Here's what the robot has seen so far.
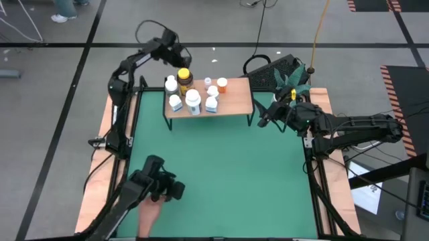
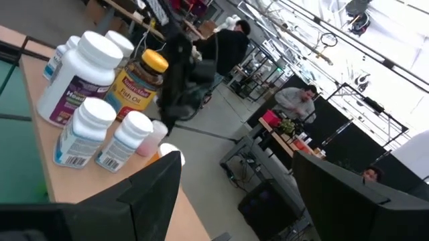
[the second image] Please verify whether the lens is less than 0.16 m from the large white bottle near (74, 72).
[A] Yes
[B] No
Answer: [B]
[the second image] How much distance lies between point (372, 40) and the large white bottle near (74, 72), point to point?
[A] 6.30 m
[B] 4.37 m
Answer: [B]
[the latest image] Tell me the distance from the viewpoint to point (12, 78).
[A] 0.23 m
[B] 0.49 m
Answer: [B]
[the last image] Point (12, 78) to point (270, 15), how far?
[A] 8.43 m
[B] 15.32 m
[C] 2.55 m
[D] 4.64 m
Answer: [D]
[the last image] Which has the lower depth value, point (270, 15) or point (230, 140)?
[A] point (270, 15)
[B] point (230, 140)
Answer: [B]
